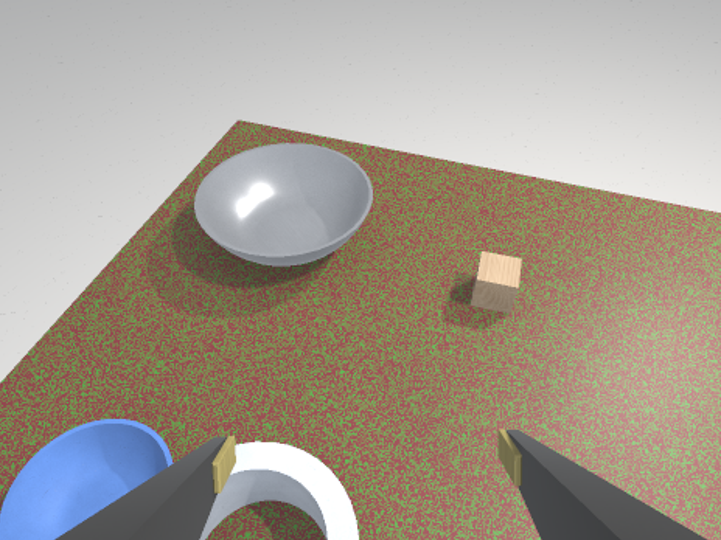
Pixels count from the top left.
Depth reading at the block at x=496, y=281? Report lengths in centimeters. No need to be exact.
38

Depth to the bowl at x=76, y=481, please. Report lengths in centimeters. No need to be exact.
31

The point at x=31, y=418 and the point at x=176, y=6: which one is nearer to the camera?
point at x=31, y=418

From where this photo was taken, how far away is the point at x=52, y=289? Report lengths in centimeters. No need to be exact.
132

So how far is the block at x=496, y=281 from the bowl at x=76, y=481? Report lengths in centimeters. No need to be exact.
30

